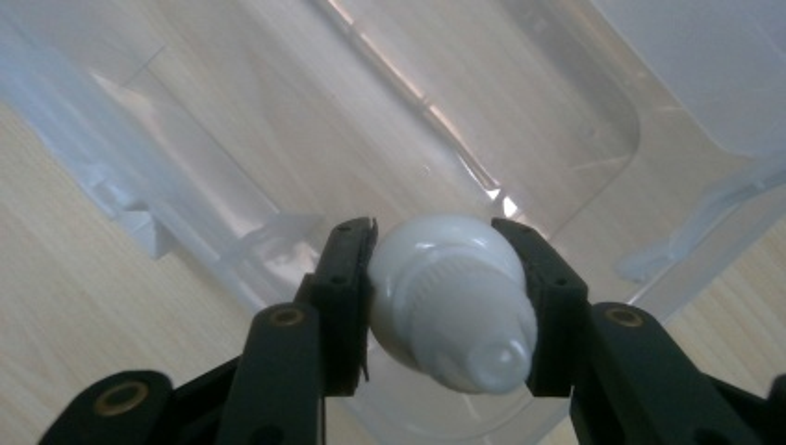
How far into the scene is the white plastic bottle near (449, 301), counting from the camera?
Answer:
6.7 cm.
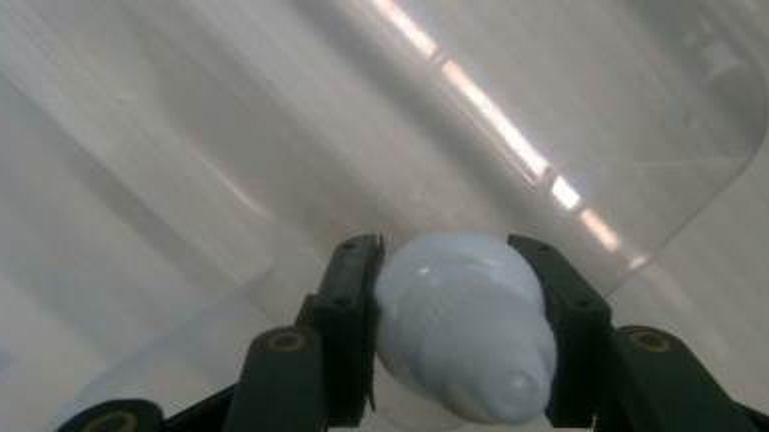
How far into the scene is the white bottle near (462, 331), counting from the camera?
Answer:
6.5 cm.
